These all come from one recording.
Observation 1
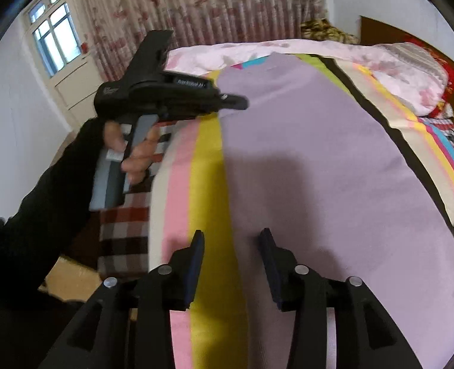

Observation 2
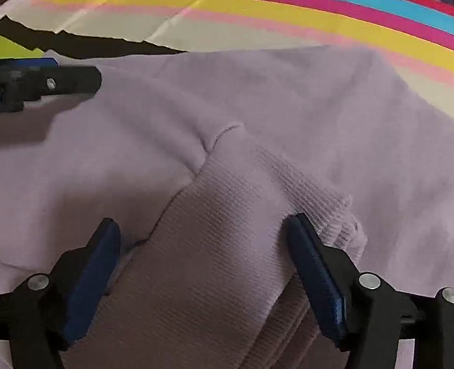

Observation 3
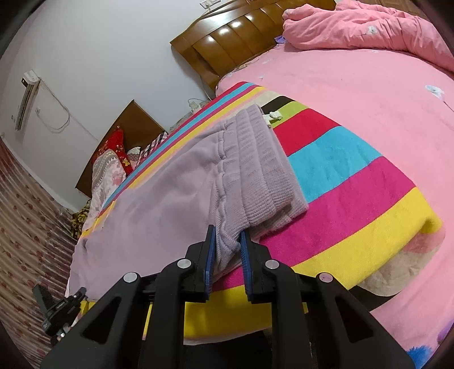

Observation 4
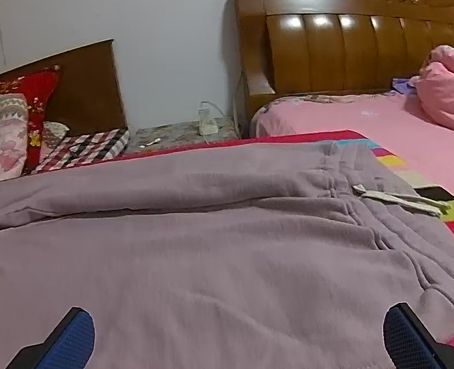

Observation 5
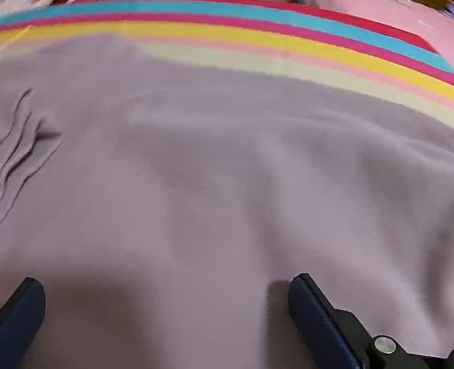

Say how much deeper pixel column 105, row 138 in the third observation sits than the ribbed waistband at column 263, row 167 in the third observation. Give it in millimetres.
about 1318 mm
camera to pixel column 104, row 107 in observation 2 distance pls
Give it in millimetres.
about 171 mm
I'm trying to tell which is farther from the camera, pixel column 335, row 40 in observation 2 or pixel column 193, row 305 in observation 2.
pixel column 335, row 40 in observation 2
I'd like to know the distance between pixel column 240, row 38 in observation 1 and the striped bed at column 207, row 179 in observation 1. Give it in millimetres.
about 1650 mm
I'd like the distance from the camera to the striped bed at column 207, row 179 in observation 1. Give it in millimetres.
about 164 mm
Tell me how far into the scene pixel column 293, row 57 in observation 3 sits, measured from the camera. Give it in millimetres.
about 642 mm
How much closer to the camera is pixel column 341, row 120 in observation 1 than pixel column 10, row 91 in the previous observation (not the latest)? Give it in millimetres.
1196 mm
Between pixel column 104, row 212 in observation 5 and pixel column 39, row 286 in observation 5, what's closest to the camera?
pixel column 39, row 286 in observation 5
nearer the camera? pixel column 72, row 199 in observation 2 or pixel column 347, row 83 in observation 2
pixel column 72, row 199 in observation 2
